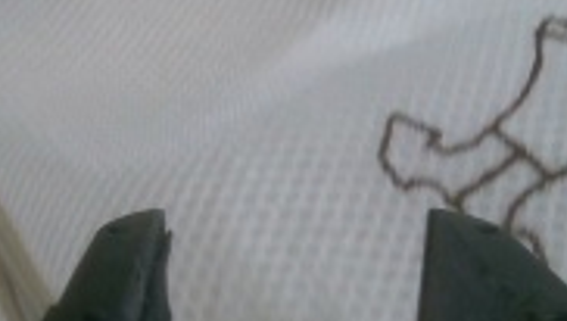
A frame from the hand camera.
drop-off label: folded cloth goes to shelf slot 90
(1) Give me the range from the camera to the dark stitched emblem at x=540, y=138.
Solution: approximately 18.9 centimeters
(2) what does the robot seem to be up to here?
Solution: handling or reaching for some cloth
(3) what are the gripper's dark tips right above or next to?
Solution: white textured fabric
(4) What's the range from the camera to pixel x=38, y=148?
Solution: approximately 19.5 centimeters
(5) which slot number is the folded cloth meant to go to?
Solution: slot 90
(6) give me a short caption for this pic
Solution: gripper close to white cloth with brown stitching
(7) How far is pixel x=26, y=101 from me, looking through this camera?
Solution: approximately 20.6 centimeters
